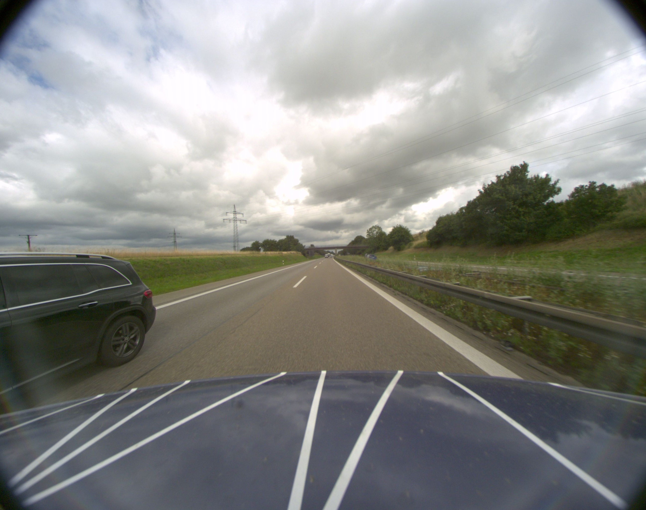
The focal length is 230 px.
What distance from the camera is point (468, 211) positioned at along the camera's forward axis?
31.6m

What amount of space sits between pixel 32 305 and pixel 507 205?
32011 mm

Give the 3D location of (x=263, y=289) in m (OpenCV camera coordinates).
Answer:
(-3.16, 1.65, 11.85)

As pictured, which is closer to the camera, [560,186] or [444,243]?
[560,186]

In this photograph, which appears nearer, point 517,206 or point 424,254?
point 517,206

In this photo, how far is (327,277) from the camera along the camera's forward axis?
1642 cm

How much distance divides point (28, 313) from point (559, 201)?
33.9m

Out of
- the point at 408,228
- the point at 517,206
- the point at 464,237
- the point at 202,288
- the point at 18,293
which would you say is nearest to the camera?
the point at 18,293

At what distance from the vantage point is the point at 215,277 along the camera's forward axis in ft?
65.4

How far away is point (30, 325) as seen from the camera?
2394 millimetres

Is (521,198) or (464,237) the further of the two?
(464,237)

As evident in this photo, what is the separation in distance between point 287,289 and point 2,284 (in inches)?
360

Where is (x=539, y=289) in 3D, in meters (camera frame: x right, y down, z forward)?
(4.88, 0.73, 5.16)

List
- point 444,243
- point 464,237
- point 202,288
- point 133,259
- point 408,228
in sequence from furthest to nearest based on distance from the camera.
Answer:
point 408,228 → point 444,243 → point 464,237 → point 133,259 → point 202,288

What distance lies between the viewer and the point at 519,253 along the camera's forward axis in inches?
927

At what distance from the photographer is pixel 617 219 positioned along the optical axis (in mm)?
18322

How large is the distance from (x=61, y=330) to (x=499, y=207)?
110ft

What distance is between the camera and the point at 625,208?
1804 cm

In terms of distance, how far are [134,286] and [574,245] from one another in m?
28.7

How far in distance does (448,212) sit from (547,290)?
39360 mm

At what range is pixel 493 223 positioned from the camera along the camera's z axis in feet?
86.6

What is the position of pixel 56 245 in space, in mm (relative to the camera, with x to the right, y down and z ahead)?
(-16890, -732, 14295)

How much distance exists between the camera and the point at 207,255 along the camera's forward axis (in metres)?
26.9
